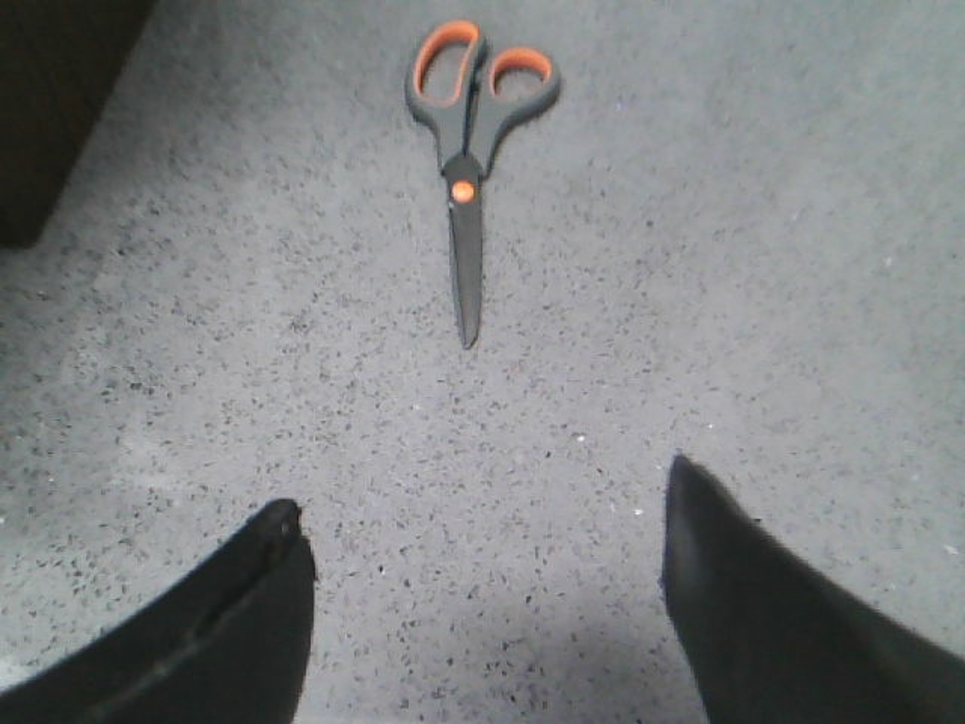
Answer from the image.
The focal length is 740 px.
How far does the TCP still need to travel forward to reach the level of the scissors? 0.283 metres
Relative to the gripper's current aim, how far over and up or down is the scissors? Left by 0.008 metres, up by 0.045 metres
